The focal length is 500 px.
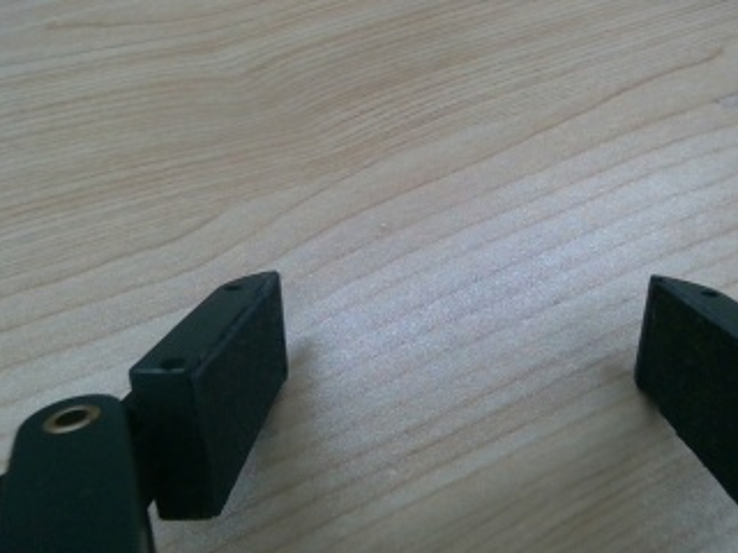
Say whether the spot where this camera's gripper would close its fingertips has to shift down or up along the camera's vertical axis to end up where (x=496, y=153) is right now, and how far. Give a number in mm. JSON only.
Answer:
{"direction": "up", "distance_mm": 41}

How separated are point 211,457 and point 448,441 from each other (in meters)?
0.05

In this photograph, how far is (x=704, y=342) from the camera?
7.0 cm

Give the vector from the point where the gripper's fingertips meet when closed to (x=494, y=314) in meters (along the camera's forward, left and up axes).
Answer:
(0.002, -0.010, -0.001)

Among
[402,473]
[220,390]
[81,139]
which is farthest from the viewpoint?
[81,139]

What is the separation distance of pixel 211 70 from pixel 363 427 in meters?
0.12

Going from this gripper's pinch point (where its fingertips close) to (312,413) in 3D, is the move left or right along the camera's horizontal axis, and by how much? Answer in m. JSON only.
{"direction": "left", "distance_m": 0.031}

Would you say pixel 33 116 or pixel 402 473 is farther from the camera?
pixel 33 116

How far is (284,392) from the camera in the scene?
0.360ft

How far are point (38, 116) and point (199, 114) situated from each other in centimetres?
4.6

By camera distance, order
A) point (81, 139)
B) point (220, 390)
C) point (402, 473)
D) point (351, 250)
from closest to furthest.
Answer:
1. point (220, 390)
2. point (402, 473)
3. point (351, 250)
4. point (81, 139)

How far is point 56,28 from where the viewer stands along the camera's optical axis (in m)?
0.17

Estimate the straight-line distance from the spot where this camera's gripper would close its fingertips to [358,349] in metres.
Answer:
0.02

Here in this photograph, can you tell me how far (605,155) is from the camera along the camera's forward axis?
0.13 m

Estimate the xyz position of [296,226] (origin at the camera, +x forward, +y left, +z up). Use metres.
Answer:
(0.128, 0.018, 0.012)

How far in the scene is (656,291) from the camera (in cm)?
8.1

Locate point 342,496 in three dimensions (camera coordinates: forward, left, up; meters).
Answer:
(0.100, 0.005, -0.044)

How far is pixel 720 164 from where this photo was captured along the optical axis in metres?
0.13

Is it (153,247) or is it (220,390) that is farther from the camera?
(153,247)

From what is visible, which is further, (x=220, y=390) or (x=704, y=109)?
(x=704, y=109)

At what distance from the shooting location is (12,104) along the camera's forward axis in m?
0.15

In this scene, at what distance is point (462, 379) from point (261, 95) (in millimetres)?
100

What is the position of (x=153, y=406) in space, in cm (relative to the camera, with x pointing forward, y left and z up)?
(6.3, 2.6, -1.6)

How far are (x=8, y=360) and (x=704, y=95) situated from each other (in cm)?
19.4

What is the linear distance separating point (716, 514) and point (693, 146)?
3.75 inches

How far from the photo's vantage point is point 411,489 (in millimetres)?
100

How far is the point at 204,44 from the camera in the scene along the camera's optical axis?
0.530ft
